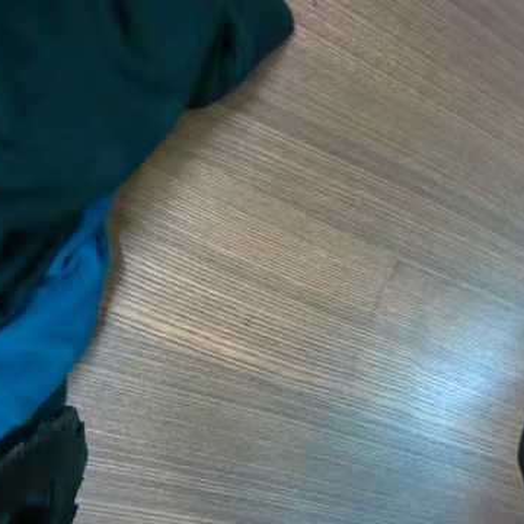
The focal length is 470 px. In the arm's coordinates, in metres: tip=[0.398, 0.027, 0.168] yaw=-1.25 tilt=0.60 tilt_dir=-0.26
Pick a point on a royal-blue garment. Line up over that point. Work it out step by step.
Royal-blue garment: pixel (0, 383)
Where the gripper would land: (192, 332)
Offset right in the image ≈ -0.086 m
Offset up in the image ≈ -0.017 m
Image right, in the arm's axes = (cos(yaw), sin(yaw)) = (cos(-1.25), sin(-1.25)) = (0.315, -0.949)
Image up, in the arm's axes = (-sin(yaw), cos(yaw)) = (0.949, 0.315)
Move = offset right × image right + offset up × image up = -0.086 × (0.315, -0.949) + (-0.017) × (0.949, 0.315) = (-0.043, 0.076) m
Goal = tip + move = (0.398, 0.027) + (-0.043, 0.076) = (0.355, 0.103) m
Length of the move = √((-0.043)² + 0.076²) = 0.087 m
Lined up before the move (within 0.02 m)? 0.087 ≥ 0.02, so no
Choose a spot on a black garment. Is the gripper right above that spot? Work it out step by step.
Black garment: pixel (16, 96)
Where the gripper would land: (192, 332)
Offset right in the image ≈ -0.076 m
Offset up in the image ≈ 0.099 m
Image right, in the arm's axes = (cos(yaw), sin(yaw)) = (cos(-1.25), sin(-1.25)) = (0.315, -0.949)
Image up, in the arm's axes = (-sin(yaw), cos(yaw)) = (0.949, 0.315)
Move = offset right × image right + offset up × image up = -0.076 × (0.315, -0.949) + 0.099 × (0.949, 0.315) = (0.070, 0.103) m
Goal = tip + move = (0.398, 0.027) + (0.070, 0.103) = (0.468, 0.130) m
Length of the move = √(0.070² + 0.103²) = 0.125 m
Lined up (within 0.02 m)? 0.125 ≥ 0.02, so no
